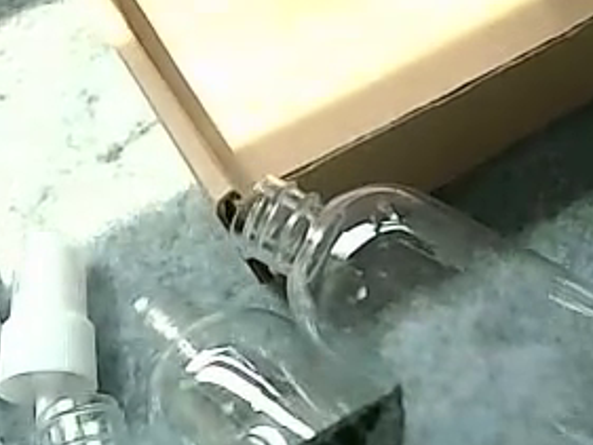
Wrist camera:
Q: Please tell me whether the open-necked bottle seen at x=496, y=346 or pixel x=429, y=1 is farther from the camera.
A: pixel x=429, y=1
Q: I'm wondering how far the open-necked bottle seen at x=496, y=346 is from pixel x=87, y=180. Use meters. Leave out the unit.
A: 0.126
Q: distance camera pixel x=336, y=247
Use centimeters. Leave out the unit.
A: 19.6
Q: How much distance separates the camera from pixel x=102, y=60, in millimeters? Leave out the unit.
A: 301
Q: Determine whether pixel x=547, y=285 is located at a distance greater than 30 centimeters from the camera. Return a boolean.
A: false
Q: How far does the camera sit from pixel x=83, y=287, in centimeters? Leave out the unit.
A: 25.2
